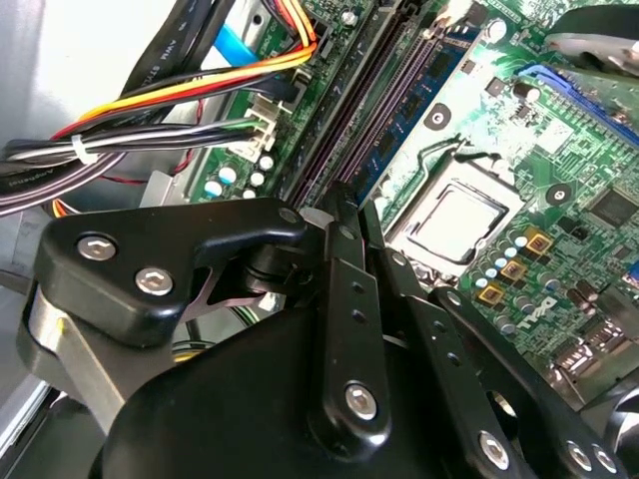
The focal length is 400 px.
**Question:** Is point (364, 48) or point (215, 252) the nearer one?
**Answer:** point (215, 252)

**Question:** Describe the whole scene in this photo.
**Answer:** A black robotic hand with jointed metal fingers reaches into an open computer case. Beneath it is a green circuit board with memory slots, a square metal-framed socket and many small components. Bundles of colored cables run along the left side.

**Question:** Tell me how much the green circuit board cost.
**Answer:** I can't tell its price from the photo.

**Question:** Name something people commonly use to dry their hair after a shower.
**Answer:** A towel

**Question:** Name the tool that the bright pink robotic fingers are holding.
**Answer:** The fingers are black, not pink, and no tool is visible in them.

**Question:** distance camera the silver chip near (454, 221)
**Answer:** 191 millimetres

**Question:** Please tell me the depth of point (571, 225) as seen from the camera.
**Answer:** 198 millimetres

